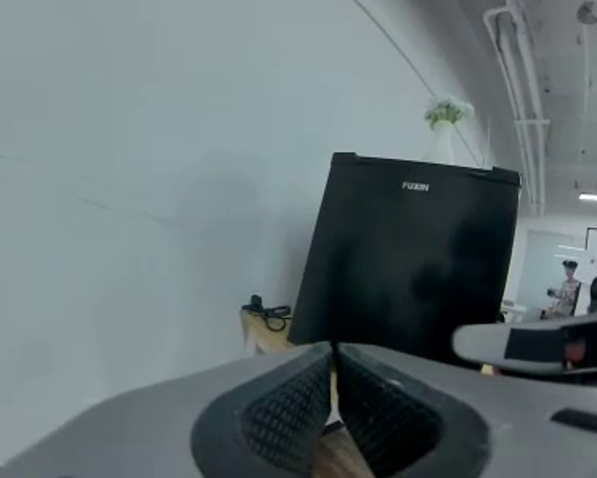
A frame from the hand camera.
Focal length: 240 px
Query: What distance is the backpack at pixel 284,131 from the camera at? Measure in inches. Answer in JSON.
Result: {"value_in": null}
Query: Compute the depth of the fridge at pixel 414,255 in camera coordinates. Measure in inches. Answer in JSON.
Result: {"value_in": 17.1}
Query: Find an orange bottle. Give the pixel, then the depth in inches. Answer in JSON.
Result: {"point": null, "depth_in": null}
